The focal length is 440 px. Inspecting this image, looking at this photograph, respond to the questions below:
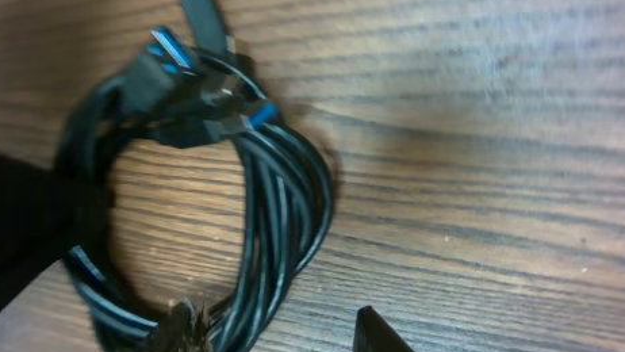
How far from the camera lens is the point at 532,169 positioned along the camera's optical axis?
14.1cm

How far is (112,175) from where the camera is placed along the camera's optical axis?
18.2 cm

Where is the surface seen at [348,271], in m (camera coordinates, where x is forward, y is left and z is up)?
(0.160, -0.013, -0.034)

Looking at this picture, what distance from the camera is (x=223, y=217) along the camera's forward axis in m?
0.171

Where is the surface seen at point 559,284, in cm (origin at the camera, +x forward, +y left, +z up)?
(14.3, -7.7, -3.4)

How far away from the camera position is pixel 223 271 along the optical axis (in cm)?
17.3

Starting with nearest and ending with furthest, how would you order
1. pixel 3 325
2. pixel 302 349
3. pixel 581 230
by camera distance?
pixel 581 230, pixel 302 349, pixel 3 325

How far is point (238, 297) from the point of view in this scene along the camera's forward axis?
15.8 centimetres

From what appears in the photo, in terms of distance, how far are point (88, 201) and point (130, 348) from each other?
62mm

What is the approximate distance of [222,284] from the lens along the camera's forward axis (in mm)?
174

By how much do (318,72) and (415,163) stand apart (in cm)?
4.6

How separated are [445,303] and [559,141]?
64 mm

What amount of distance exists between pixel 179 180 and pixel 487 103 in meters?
0.117

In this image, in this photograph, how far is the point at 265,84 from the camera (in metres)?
0.161

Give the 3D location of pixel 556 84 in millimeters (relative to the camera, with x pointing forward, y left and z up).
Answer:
(137, -74, 28)

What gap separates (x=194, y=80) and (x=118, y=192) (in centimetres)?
8.5

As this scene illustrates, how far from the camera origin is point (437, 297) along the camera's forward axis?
153 mm

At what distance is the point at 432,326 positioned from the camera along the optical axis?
0.154 meters

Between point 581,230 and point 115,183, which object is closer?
point 581,230

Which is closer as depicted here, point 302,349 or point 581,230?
point 581,230

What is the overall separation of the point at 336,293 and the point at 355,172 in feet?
0.147

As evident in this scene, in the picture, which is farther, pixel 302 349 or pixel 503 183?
pixel 302 349

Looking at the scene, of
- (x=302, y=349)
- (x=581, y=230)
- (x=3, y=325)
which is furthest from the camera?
(x=3, y=325)
